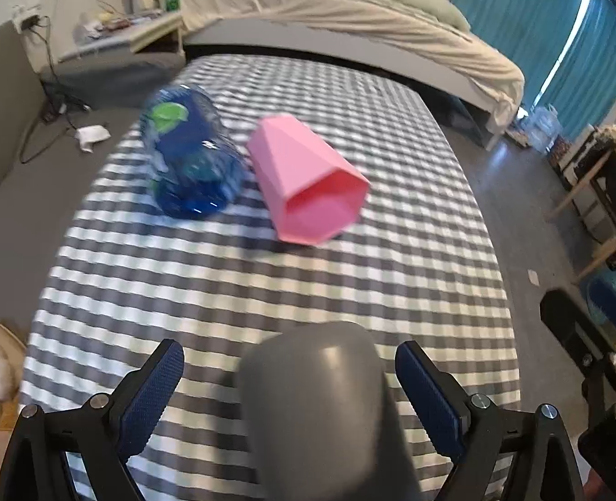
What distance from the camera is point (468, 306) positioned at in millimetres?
202

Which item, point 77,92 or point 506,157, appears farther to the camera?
point 506,157

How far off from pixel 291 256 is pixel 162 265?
0.091 metres

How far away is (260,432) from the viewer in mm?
93

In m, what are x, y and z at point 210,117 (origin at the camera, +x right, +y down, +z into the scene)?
(-0.070, -0.098, 0.180)

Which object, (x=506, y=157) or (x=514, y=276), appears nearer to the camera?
(x=514, y=276)

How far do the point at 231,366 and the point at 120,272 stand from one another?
103mm

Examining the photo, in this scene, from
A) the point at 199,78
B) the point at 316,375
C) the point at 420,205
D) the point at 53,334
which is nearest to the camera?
the point at 316,375

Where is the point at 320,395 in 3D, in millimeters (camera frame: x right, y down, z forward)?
(5, 52, 93)

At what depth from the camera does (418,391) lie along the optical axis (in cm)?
8.9

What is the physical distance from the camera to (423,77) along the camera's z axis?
1145 millimetres

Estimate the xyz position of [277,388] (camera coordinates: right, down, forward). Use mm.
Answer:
(-11, 52, 96)

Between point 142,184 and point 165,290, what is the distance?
0.349 ft

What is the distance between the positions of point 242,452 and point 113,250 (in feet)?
0.544

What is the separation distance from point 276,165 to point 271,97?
0.660 ft

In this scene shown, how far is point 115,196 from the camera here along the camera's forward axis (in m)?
0.197

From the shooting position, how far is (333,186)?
0.177m

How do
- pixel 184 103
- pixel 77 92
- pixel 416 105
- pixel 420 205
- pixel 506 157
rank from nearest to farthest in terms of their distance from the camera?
pixel 184 103
pixel 420 205
pixel 416 105
pixel 77 92
pixel 506 157

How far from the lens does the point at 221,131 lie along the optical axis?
0.183 m

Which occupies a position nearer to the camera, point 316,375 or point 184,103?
point 316,375

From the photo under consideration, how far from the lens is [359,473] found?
0.250ft

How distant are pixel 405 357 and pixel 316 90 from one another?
0.361 meters

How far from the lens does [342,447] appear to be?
0.082 m
